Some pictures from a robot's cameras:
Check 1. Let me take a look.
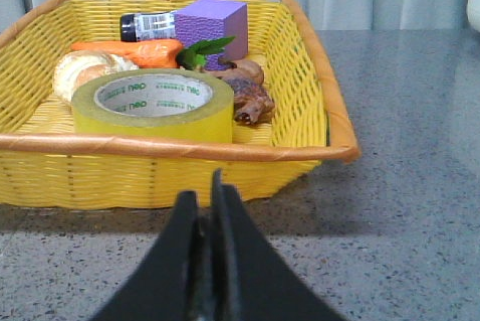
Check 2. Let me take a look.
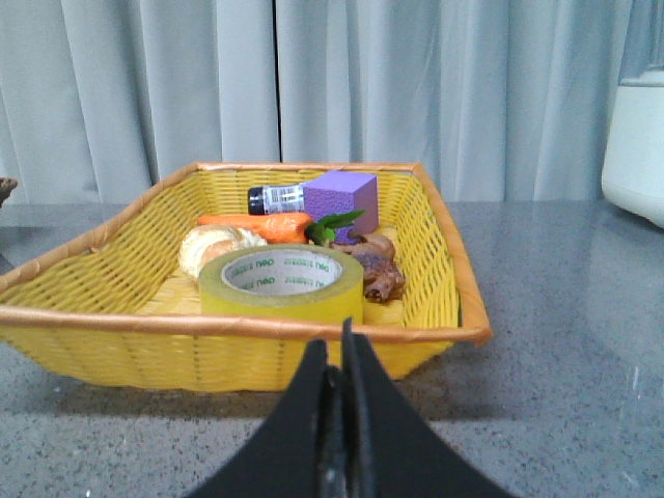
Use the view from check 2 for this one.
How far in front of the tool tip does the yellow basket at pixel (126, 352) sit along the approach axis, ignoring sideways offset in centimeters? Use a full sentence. For the fingertips to be even with the yellow basket at pixel (126, 352), the arm must advance 14.5 cm.
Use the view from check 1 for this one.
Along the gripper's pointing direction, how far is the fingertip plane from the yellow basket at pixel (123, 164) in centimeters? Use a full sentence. Measured along the approach axis, the fingertips are short of the yellow basket at pixel (123, 164) by 13.6 cm.
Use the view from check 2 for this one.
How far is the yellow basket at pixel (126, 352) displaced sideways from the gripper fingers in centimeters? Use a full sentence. Seen from the wrist camera, the yellow basket at pixel (126, 352) is offset from the fingertips by 11.6 cm left.
